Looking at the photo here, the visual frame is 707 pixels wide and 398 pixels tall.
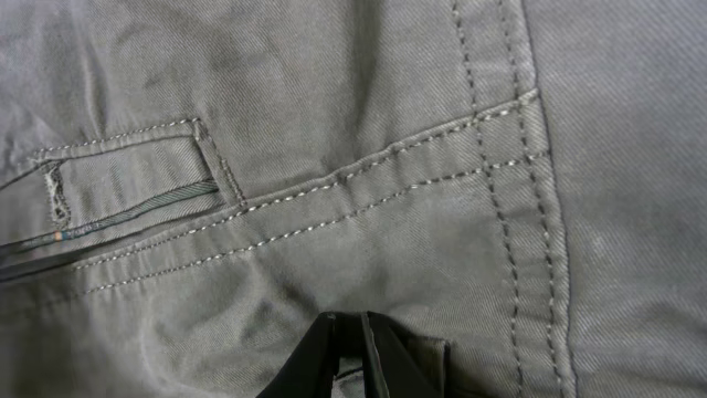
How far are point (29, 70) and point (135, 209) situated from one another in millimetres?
64

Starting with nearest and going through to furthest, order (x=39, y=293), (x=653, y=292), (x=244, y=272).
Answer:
(x=653, y=292) < (x=244, y=272) < (x=39, y=293)

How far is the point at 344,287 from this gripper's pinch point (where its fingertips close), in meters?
0.015

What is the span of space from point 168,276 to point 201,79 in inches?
2.68

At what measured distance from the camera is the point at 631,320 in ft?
0.275

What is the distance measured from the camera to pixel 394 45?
9.7 cm

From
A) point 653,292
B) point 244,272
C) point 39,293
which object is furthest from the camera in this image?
point 39,293

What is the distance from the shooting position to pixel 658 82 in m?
0.079

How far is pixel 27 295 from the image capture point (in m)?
0.137

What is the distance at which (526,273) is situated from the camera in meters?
0.090

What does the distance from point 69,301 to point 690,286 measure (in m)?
0.193

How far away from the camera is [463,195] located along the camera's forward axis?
0.091 meters

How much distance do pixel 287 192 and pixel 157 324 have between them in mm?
71

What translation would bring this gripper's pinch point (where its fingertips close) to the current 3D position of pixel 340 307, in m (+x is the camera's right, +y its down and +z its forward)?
(-0.003, -0.002, 0.013)

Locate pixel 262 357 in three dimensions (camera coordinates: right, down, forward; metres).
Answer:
(-0.029, 0.052, 0.117)

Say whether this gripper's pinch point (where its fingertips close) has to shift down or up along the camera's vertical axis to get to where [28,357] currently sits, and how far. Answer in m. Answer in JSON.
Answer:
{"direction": "down", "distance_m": 0.028}

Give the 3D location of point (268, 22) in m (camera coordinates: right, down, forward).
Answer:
(-0.024, -0.052, 0.106)

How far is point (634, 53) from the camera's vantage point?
81 mm

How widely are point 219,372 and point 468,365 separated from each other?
0.082 m

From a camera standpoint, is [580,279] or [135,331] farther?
[135,331]

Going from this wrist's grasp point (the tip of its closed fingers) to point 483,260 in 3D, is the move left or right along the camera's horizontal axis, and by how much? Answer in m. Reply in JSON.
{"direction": "right", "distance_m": 0.035}

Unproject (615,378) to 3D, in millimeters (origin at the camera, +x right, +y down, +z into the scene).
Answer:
(63, 43, 84)

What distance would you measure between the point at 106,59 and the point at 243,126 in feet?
0.180

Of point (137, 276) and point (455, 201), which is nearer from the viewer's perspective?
point (455, 201)

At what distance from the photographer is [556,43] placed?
0.085 m

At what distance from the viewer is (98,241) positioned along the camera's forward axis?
0.131 m
